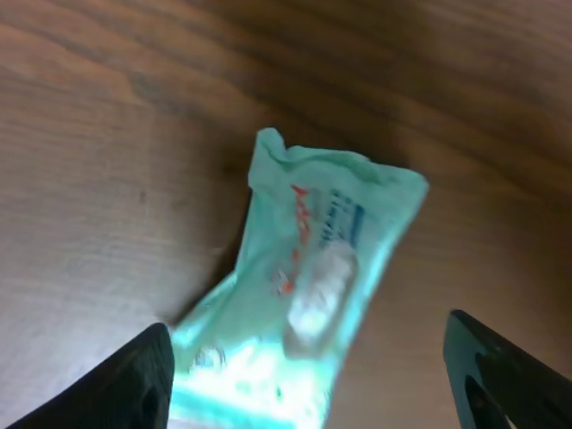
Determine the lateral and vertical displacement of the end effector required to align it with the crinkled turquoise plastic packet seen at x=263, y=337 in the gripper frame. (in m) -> 0.013 metres left and 0.028 metres down
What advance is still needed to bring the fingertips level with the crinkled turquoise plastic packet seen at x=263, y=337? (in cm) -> Roughly 3.6 centimetres
